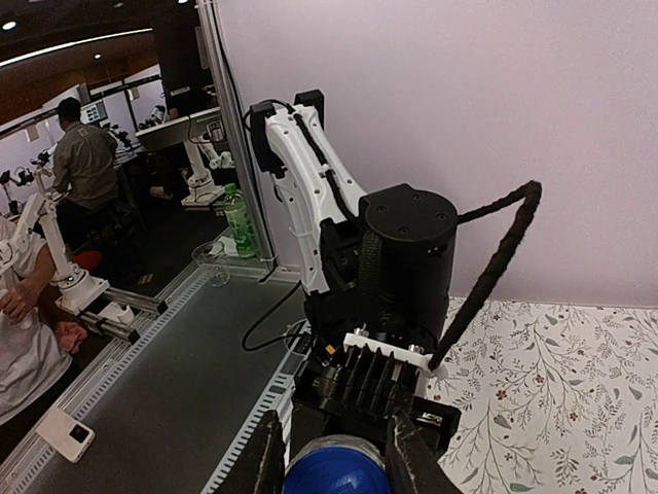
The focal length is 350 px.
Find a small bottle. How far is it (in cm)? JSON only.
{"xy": [236, 211], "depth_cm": 88.9}
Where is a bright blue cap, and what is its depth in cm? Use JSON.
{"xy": [332, 470], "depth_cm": 7.7}
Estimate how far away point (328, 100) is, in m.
0.63
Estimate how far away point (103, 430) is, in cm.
50.2
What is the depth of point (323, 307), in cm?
54.3
